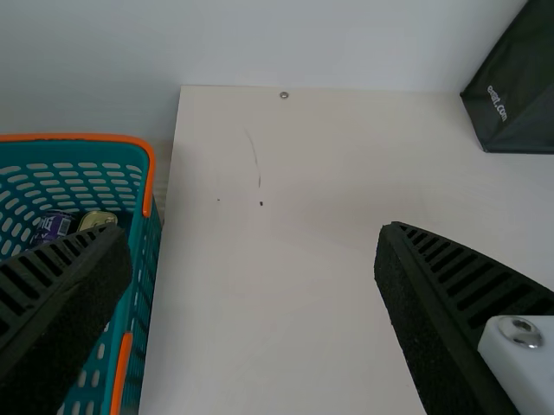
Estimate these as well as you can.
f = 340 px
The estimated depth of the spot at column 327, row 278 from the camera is four hundred six millimetres.
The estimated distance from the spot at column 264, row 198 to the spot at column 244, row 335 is one hundred seventy-four millimetres.
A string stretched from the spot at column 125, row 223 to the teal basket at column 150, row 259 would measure one hundred eighty-two millimetres.
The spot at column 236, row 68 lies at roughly five hundred twenty-six millimetres from the camera.
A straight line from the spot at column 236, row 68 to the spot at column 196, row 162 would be one hundred sixty-eight millimetres long.
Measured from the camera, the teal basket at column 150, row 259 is three hundred seventy-six millimetres away.
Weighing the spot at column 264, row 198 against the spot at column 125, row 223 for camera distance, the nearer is the spot at column 264, row 198.
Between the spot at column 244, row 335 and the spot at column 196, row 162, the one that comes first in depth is the spot at column 244, row 335.
